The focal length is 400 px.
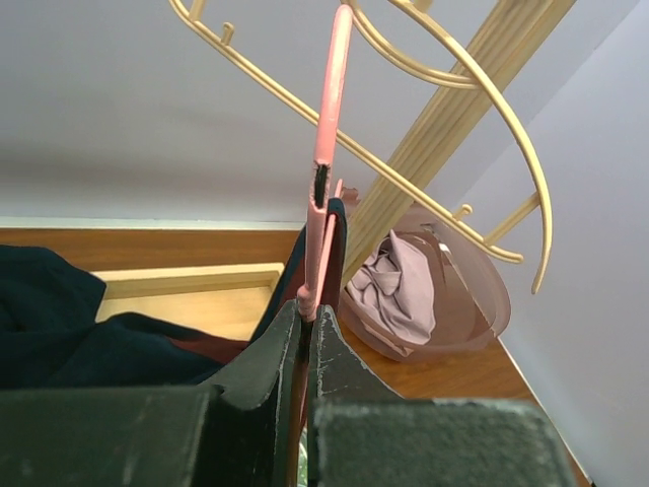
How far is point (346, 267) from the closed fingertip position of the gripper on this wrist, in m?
0.321

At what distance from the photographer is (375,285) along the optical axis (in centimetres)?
75.3

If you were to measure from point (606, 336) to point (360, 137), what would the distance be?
2.017 ft

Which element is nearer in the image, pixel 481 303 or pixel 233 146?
pixel 233 146

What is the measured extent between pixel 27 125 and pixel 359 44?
1.494 feet

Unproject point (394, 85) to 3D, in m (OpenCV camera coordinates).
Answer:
(0.107, -0.269, 0.658)

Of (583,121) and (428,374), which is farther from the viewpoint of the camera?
(583,121)

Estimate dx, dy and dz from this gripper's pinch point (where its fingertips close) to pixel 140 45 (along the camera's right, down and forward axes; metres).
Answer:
(-0.222, -0.267, 0.323)

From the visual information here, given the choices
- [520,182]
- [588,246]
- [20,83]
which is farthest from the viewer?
[520,182]

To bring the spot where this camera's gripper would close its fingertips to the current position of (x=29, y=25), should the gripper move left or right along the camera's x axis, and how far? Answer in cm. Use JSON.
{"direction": "left", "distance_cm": 31.3}

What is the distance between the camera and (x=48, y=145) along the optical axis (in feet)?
1.720

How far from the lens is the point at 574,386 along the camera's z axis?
81.2cm

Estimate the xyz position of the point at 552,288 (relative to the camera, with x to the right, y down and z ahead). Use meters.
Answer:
(0.479, 0.091, 0.849)

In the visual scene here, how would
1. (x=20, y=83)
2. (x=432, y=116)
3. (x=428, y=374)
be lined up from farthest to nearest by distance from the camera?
(x=428, y=374) > (x=20, y=83) > (x=432, y=116)

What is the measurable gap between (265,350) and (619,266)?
86.2cm

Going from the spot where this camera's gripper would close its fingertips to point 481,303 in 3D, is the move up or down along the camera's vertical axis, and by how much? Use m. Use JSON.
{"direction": "down", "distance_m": 0.095}

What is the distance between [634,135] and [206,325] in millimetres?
826

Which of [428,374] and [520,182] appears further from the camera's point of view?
[520,182]

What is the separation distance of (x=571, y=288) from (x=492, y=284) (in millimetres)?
163

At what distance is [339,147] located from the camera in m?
0.718

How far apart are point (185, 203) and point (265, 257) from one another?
0.170 m

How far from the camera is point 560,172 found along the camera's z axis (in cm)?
83.2

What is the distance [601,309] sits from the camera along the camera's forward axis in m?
0.770

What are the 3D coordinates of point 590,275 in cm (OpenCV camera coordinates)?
(52.2, 5.8, 78.6)

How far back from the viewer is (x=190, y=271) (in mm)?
582

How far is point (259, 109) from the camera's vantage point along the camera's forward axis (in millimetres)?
603

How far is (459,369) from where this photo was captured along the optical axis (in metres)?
0.770
